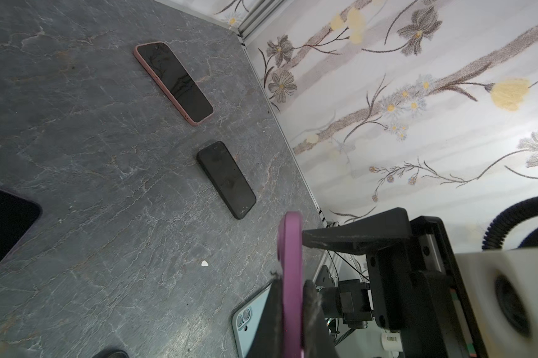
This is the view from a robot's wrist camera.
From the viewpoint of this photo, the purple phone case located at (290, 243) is 85 millimeters away.
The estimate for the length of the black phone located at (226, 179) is 151 millimeters.
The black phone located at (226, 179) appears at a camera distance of 420 millimeters.
